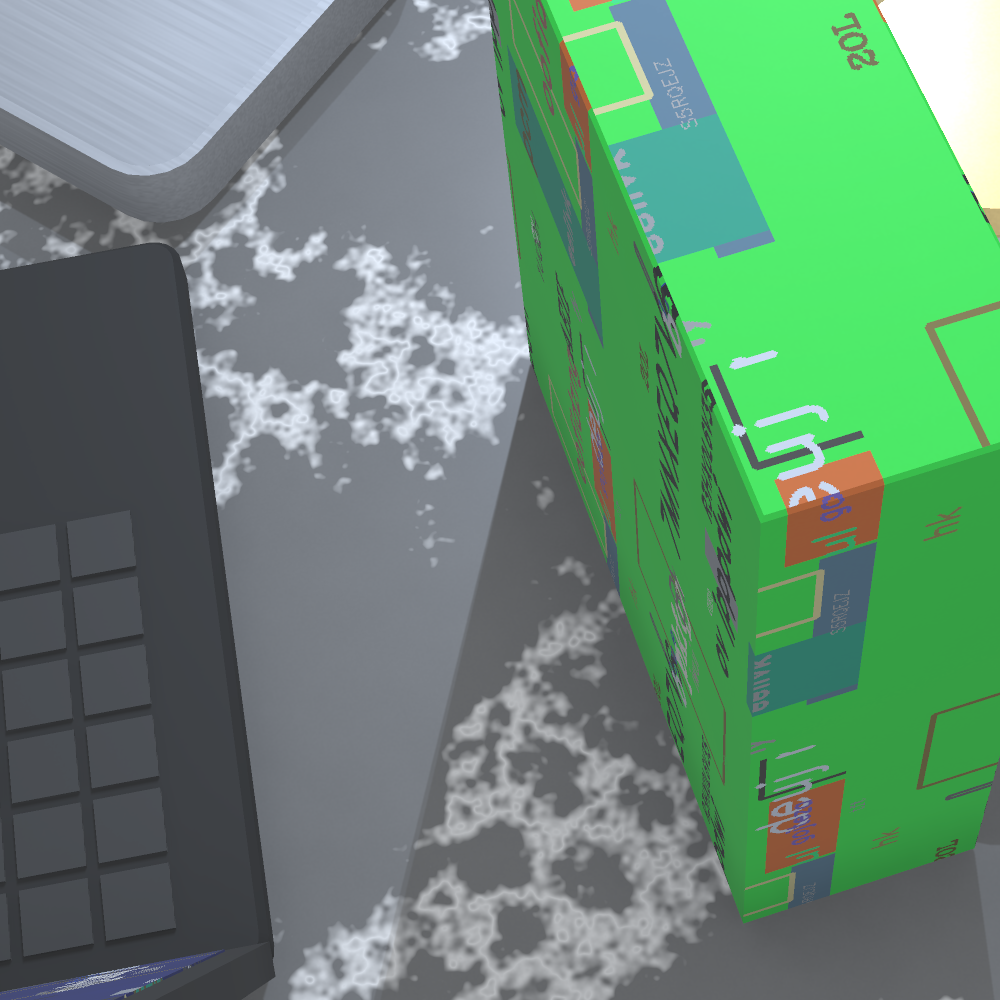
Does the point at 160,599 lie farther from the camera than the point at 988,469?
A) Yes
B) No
A
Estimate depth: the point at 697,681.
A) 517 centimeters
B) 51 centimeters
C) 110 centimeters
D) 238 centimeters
B
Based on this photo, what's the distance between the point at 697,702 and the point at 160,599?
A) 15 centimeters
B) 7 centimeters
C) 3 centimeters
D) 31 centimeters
A
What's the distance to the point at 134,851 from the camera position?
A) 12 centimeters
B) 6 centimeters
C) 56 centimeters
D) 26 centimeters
C
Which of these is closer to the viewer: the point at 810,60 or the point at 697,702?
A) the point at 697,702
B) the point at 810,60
B
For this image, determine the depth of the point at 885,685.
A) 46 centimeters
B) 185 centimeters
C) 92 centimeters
A
